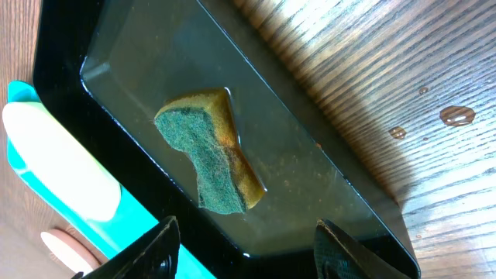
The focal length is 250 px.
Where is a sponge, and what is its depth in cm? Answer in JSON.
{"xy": [194, 122], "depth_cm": 16.3}
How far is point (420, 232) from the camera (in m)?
0.171
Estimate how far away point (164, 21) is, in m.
0.166
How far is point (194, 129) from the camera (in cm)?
16.6
